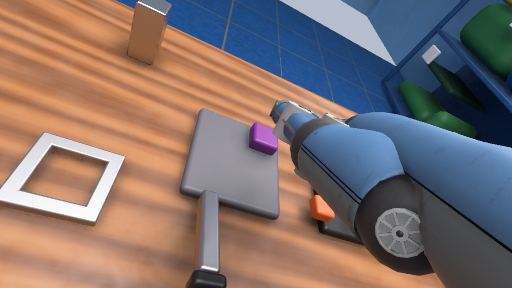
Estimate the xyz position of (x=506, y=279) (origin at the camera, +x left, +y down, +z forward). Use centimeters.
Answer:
(-5.7, 3.1, 6.4)

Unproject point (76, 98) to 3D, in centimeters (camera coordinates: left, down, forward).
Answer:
(26.6, -6.8, 42.0)

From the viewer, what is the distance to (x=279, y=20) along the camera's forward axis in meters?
3.24

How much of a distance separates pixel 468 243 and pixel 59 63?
54.2 cm

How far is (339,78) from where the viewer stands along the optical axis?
3.00 metres

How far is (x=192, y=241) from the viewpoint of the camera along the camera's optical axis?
36.7 cm

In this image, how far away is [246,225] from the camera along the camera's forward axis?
1.378ft

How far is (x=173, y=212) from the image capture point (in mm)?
380

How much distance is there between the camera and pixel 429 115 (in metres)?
2.84

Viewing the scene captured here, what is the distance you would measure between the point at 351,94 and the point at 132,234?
2852mm

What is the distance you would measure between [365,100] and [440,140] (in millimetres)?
3082

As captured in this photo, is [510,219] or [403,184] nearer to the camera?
[510,219]

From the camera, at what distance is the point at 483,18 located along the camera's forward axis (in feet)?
8.44

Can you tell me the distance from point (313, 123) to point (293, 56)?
109.87 inches

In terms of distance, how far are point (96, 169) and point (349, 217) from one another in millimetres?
350

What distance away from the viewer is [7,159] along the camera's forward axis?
0.33 meters

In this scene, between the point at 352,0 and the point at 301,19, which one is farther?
the point at 352,0

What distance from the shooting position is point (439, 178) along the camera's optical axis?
0.09 metres

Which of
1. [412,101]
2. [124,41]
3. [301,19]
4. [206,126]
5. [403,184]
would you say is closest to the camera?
[403,184]

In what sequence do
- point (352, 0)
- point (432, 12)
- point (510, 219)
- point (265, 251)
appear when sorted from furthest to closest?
point (352, 0), point (432, 12), point (265, 251), point (510, 219)

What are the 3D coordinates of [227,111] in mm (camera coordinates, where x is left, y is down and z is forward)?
(57, -65, 563)

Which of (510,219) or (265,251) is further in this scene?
(265,251)

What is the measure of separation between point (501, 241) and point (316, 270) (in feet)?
1.31
